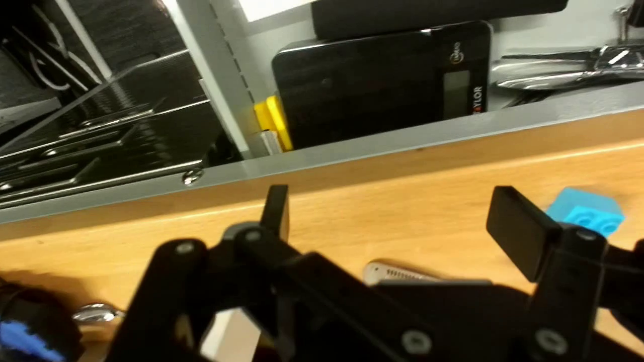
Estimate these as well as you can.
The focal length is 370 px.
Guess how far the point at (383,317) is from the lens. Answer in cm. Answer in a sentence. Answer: From where the picture was taken, the point at (383,317) is about 7.2 centimeters away.
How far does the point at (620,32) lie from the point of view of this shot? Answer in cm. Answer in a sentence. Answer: Measured from the camera, the point at (620,32) is 31.9 centimeters away.
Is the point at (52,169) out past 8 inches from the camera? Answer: Yes.
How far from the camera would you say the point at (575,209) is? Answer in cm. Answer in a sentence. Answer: The estimated depth of the point at (575,209) from the camera is 22.7 centimeters.
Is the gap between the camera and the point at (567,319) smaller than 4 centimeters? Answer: No.
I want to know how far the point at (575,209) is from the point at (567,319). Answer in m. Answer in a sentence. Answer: The vector from the point at (575,209) to the point at (567,319) has a length of 0.188 meters.
